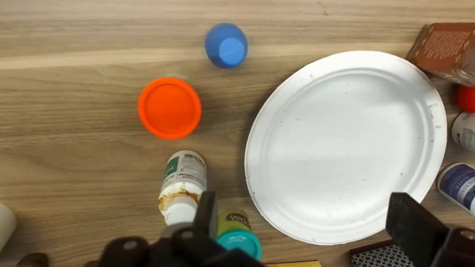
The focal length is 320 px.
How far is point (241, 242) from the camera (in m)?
0.32
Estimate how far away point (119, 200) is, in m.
0.35
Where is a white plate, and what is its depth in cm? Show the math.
Location: (341, 144)
Edge pixels: (258, 210), (431, 83)
Apparent size = sqrt((431 - 258)**2 + (210 - 83)**2) = 215 px
Real size ~ 21.6 cm
Depth = focal length * real size / apparent size = 320 * 21.6 / 215 = 32.1 cm
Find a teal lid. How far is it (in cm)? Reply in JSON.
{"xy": [240, 240], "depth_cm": 32.2}
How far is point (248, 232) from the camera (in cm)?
32.5
